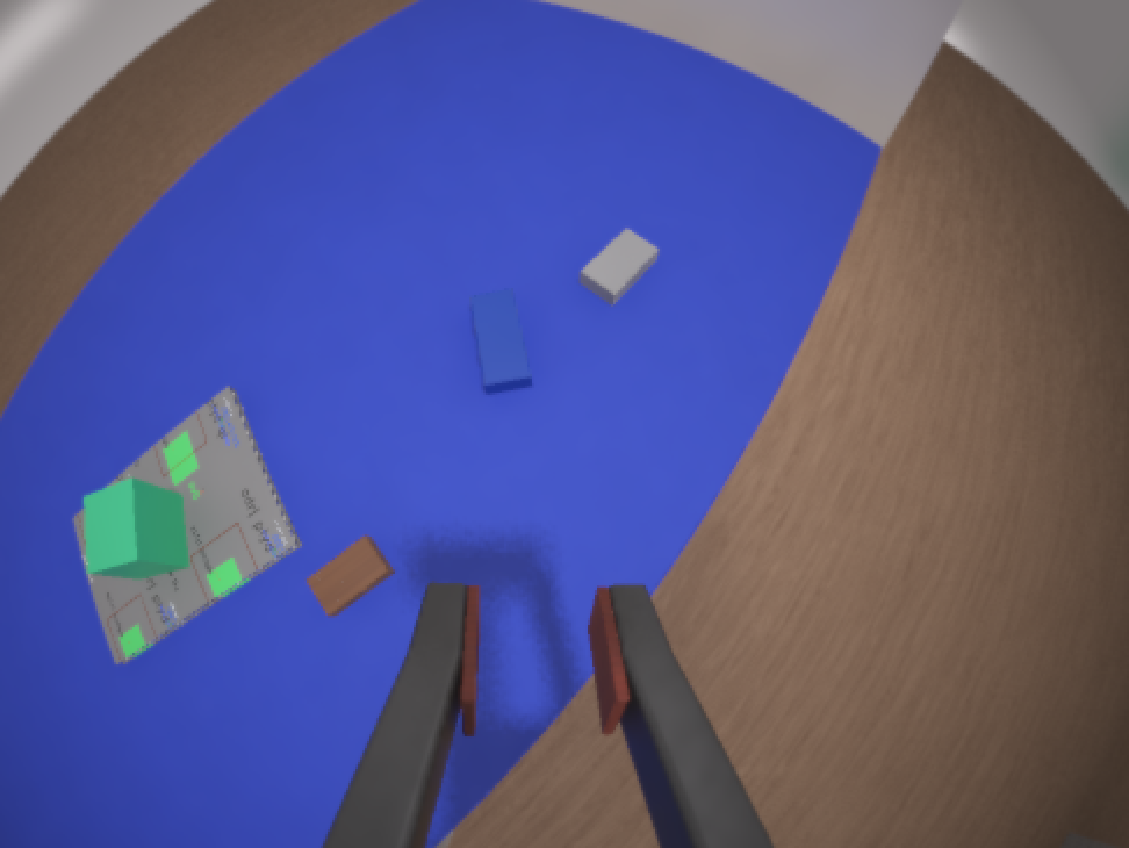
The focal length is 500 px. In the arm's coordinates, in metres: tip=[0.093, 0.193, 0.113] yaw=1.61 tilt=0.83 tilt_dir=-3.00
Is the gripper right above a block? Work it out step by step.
Block: pixel (349, 575)
Going straight down, the gripper lands at: (543, 596)
Error right in the image ≈ -0.104 m
Error up in the image ≈ 0.007 m
Image right, in the arm's axes = (cos(yaw), sin(yaw)) = (cos(1.61), sin(1.61)) = (-0.039, 0.999)
Image up, in the arm's axes = (-sin(yaw), cos(yaw)) = (-0.999, -0.039)
Move = error right × image right + error up × image up = -0.104 × (-0.039, 0.999) + 0.007 × (-0.999, -0.039) = (-0.003, -0.104) m
Goal = tip + move = (0.093, 0.193) + (-0.003, -0.104) = (0.090, 0.089) m
Distance to move = √((-0.003)² + (-0.104)²) = 0.104 m
Lined up (within 0.02 m)? 0.104 ≥ 0.02, so no
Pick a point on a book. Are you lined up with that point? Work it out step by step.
Book: pixel (217, 526)
Going straight down, the gripper lands at: (543, 596)
Error right in the image ≈ -0.199 m
Error up in the image ≈ 0.030 m
Image right, in the arm's axes = (cos(yaw), sin(yaw)) = (cos(1.61), sin(1.61)) = (-0.039, 0.999)
Image up, in the arm's axes = (-sin(yaw), cos(yaw)) = (-0.999, -0.039)
Move = error right × image right + error up × image up = -0.199 × (-0.039, 0.999) + 0.030 × (-0.999, -0.039) = (-0.022, -0.200) m
Goal = tip + move = (0.093, 0.193) + (-0.022, -0.200) = (0.071, -0.007) m
Distance to move = √((-0.022)² + (-0.200)²) = 0.201 m
Lined up (within 0.02 m)? 0.201 ≥ 0.02, so no
